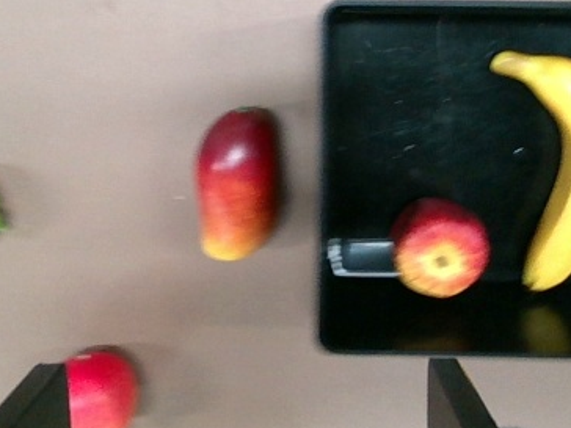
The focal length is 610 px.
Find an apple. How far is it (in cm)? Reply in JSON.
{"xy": [440, 239], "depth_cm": 43.9}
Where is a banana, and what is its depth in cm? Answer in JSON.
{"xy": [565, 87], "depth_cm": 43.0}
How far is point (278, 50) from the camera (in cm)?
47.1
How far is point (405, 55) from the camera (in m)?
0.468
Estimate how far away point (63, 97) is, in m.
0.486
